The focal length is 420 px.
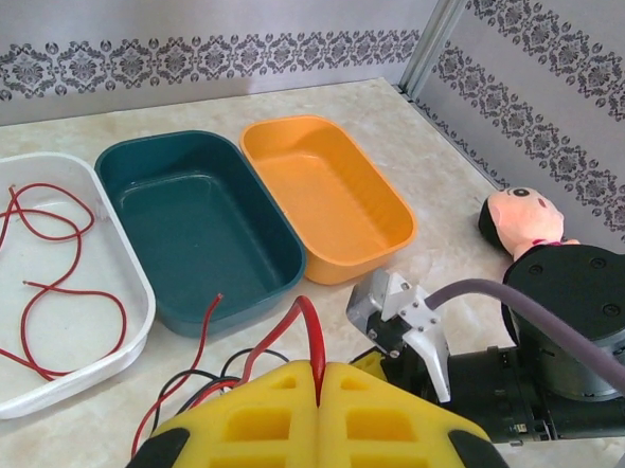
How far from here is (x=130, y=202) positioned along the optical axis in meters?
0.49

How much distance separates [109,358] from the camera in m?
0.32

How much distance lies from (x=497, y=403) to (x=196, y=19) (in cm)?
56.6

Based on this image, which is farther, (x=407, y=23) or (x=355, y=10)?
(x=407, y=23)

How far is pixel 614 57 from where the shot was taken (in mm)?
608

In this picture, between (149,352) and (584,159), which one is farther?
(584,159)

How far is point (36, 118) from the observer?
53.6 centimetres

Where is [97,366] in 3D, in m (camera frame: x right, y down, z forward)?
(-0.164, 0.102, 0.317)

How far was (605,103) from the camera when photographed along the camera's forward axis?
634 mm

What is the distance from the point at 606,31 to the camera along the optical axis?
1.991 feet

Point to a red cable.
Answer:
(316, 341)

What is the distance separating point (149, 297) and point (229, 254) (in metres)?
0.14

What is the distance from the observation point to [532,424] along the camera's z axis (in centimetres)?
23.5

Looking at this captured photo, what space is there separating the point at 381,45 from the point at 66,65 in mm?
540

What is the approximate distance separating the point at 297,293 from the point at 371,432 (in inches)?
16.34

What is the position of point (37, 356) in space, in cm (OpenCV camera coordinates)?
(-24.4, 10.8, 36.7)

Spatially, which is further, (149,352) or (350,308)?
(149,352)

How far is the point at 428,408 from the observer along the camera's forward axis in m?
0.07
